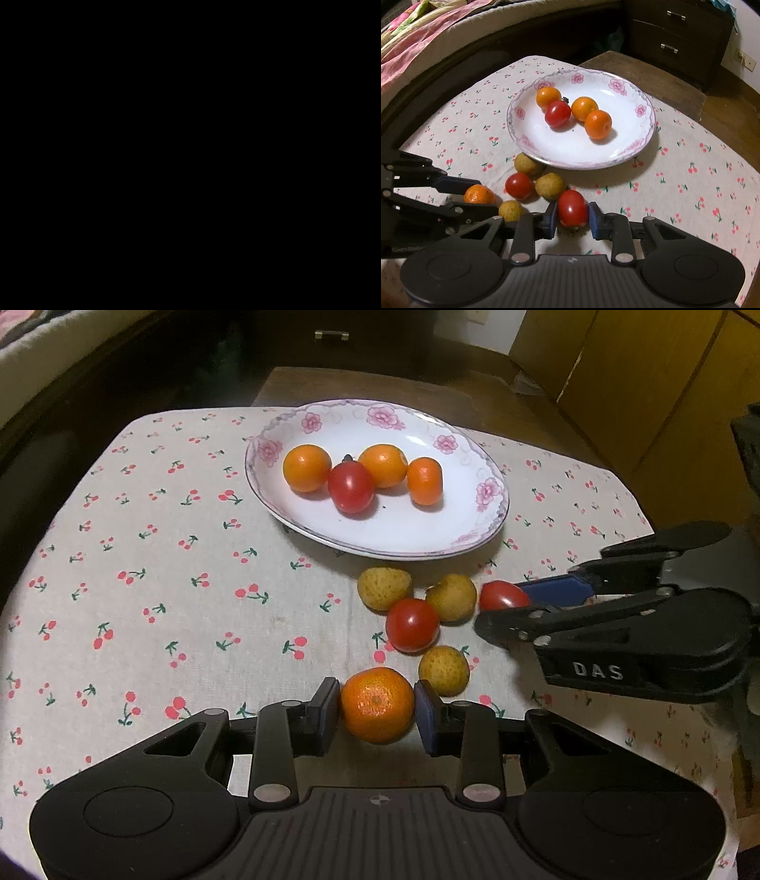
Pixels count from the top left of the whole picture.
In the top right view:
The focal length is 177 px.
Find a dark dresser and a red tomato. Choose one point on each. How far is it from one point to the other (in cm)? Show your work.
Dark dresser: at (672, 36), depth ≈ 58.6 cm
Red tomato: at (571, 208), depth ≈ 13.3 cm
Gap across the image ≈ 82.5 cm
Depth gap = 58.6 − 13.3 = 45.3 cm
Total distance = √(gap across the image² + depth gap²) = √(82.5² + 45.3²) = 94.1 cm
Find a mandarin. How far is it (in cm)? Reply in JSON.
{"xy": [476, 194], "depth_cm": 15.1}
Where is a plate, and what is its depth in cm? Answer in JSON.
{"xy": [523, 113], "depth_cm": 22.3}
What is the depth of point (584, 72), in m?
0.254
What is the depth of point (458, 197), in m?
0.183
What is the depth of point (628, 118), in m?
0.223
